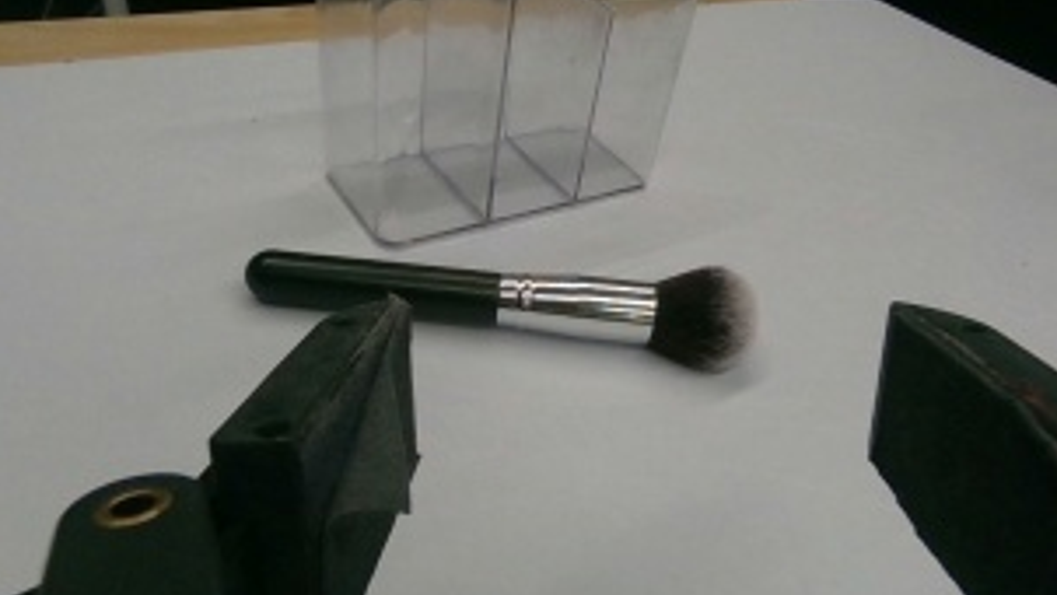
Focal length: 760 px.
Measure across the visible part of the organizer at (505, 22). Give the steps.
True size ≈ 13.2 cm
Edge pixels: (323, 71), (677, 71)
Apparent size = 677 − 323 = 354 px
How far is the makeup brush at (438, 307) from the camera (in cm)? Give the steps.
True size ≈ 15.7 cm
Edge pixels: (259, 300), (752, 320)
Apparent size = √((752 − 259)² + (320 − 300)²) = 493 px
Depth = focal length × true size / apparent size = 760 × 15.7 / 493 = 24.2 cm
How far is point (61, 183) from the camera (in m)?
0.269
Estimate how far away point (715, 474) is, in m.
0.219
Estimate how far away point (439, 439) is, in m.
0.211
